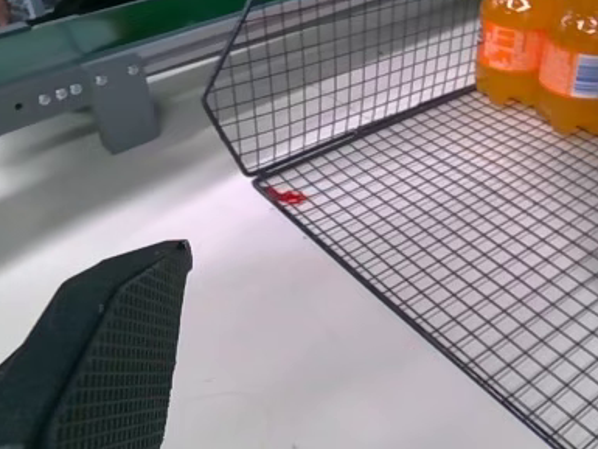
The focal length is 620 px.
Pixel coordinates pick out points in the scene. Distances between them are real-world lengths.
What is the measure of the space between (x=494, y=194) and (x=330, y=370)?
174mm

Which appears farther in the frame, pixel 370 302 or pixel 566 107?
pixel 566 107

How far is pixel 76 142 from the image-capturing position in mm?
487

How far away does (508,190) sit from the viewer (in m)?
0.396

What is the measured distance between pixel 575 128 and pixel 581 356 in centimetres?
21.4

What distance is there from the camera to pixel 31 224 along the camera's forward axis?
1.337 ft

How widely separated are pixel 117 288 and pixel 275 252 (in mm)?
288

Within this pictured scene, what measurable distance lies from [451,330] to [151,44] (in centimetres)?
29.8

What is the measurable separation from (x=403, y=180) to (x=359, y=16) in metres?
0.231

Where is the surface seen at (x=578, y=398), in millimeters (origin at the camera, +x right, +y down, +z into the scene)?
(129, 80, 273)

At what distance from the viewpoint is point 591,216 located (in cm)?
37.1

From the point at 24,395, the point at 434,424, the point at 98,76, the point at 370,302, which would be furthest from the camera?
the point at 98,76

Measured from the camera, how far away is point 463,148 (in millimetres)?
439

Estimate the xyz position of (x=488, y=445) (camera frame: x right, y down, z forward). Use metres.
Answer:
(0.081, 0.095, 0.257)

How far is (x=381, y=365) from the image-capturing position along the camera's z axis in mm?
295

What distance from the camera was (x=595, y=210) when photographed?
0.375 meters

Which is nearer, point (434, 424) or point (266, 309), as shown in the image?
point (434, 424)

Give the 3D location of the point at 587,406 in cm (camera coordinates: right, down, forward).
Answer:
(13.1, 8.2, 26.8)

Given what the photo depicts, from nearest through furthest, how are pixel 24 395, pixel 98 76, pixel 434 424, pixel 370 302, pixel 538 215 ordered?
pixel 24 395, pixel 434 424, pixel 370 302, pixel 538 215, pixel 98 76

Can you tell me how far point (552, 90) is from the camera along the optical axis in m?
0.427

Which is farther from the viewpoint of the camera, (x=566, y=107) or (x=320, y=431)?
(x=566, y=107)

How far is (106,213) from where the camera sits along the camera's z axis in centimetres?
41.1

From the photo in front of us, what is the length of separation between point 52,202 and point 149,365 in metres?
0.372
